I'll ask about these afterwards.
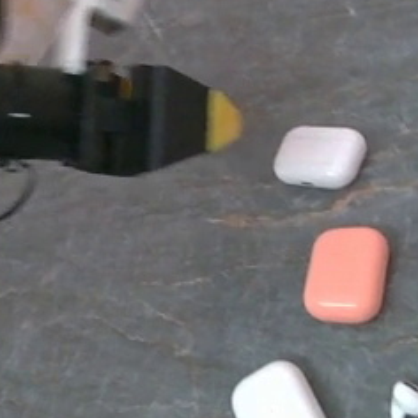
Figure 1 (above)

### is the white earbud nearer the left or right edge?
right

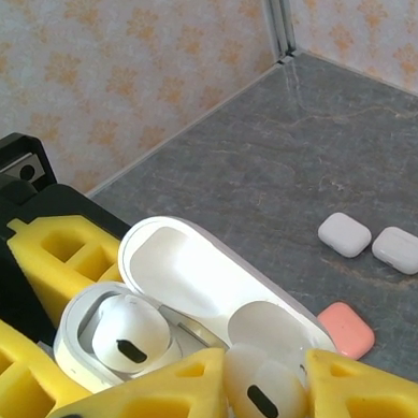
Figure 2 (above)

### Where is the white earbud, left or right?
left

